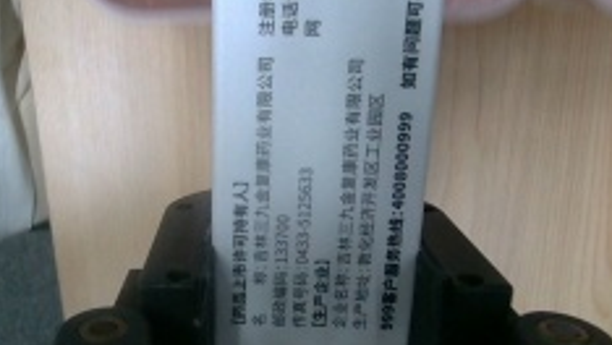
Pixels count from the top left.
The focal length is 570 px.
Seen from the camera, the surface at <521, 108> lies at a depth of 344 millimetres.
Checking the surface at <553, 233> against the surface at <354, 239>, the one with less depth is the surface at <354, 239>.
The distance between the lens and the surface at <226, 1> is 75 millimetres.
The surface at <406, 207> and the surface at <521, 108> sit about 286 millimetres from each other.
